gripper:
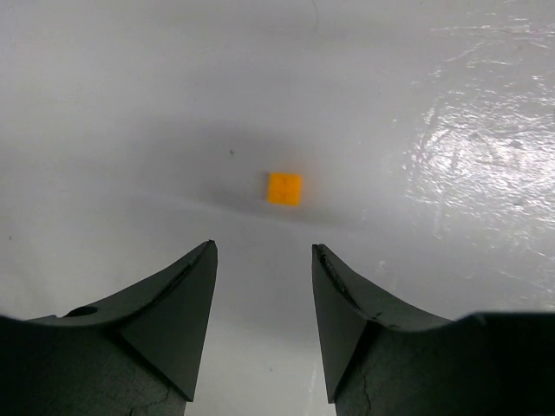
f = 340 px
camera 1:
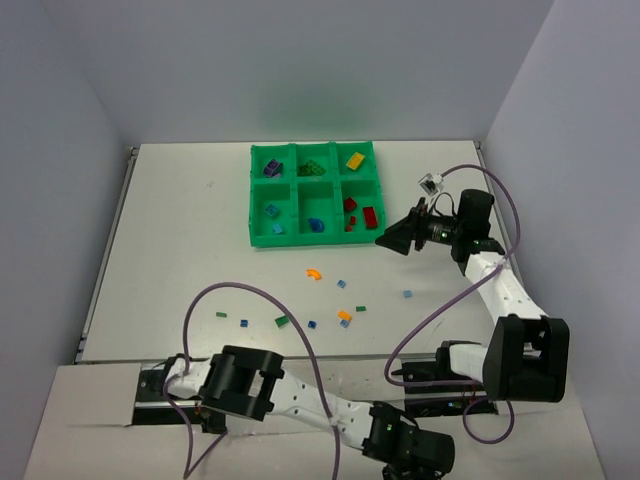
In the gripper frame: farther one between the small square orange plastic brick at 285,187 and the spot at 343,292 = The small square orange plastic brick at 285,187
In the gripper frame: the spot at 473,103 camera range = 6.3 in
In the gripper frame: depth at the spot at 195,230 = 7.8 in
